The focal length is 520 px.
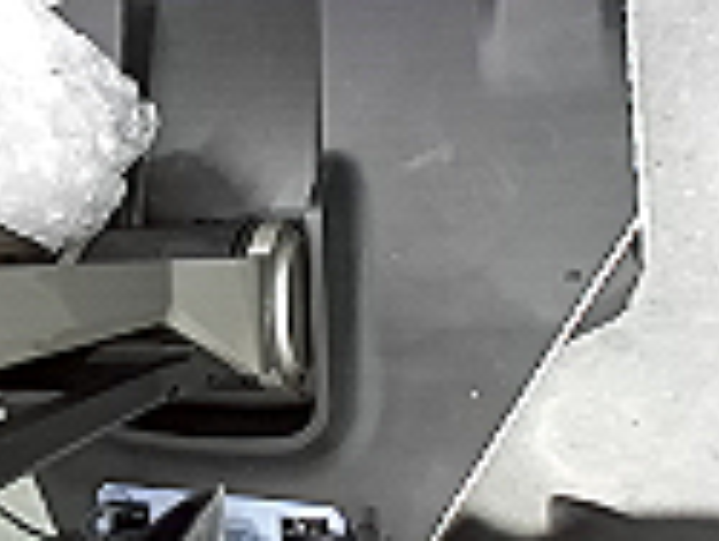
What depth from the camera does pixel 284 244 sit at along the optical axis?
1.080 ft

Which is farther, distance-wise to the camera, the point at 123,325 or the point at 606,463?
the point at 606,463

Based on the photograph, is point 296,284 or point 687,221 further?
point 687,221

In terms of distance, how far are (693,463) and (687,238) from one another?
0.26 metres

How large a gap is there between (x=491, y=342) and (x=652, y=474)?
0.40m

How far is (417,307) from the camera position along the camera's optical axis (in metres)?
0.38

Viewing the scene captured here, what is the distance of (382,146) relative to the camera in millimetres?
393

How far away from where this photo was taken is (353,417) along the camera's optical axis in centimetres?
37.7

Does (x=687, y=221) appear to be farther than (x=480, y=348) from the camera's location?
Yes

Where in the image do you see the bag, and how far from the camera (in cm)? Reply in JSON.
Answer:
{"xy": [25, 129], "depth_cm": 28.8}

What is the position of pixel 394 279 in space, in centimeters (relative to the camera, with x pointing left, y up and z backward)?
(-2.5, -0.6, -38.1)

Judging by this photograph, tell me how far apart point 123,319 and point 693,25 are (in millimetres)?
651

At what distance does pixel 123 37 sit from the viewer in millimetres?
443

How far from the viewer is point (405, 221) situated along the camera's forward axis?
384 millimetres

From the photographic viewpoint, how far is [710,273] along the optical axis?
0.60 m

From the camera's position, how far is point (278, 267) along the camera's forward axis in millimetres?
319

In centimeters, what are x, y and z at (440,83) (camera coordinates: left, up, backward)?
(-5.9, 13.9, -39.2)

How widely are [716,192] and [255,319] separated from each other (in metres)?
0.55
